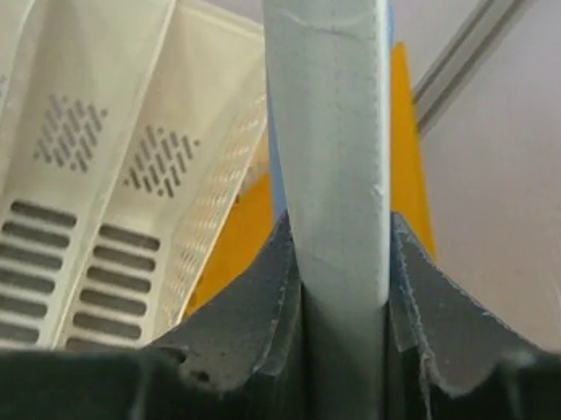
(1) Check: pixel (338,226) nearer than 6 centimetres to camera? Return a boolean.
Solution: false
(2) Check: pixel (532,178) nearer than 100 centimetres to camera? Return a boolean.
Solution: true
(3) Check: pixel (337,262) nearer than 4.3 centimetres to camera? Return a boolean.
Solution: false
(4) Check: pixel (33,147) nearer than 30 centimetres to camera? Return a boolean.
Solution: false
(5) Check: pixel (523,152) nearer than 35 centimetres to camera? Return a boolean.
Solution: false
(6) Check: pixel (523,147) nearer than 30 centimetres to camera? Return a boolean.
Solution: false
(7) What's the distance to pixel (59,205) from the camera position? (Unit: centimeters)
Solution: 67.5 centimetres
